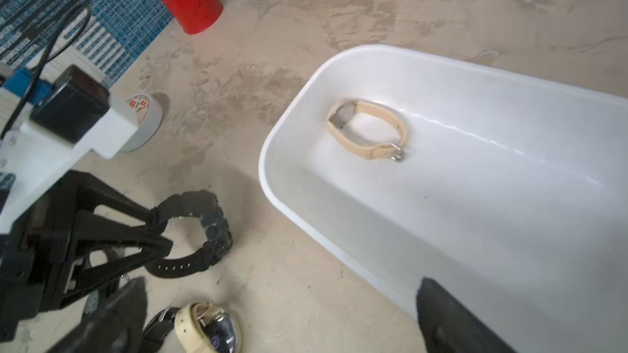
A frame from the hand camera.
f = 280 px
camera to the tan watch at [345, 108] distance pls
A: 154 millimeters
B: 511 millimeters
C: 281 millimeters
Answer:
C
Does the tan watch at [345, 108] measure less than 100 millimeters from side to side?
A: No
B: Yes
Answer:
B
